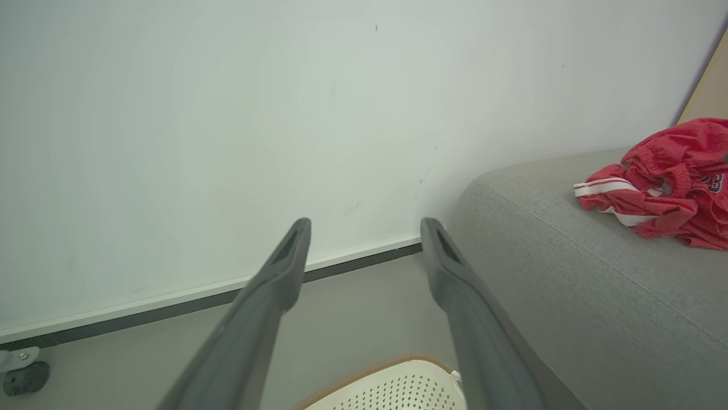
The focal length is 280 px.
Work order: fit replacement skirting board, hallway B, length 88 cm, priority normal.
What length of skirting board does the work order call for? 88 cm
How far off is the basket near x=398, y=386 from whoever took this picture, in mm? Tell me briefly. Approximately 484 mm.
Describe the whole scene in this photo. A gripper with two grey fingers reaches into a room with a plain pale wall and a grey floor. On the right is a grey upholstered piece of furniture with a crumpled red garment on top. Part of a cream container with small holes shows at the bottom, and a dark wheel sits at the left edge.
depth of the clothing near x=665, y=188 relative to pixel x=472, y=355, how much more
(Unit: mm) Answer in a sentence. That's about 306 mm.
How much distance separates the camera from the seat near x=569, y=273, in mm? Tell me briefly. Maybe 438 mm.
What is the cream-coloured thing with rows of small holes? A perforated basket
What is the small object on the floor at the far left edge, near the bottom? A dark caster wheel
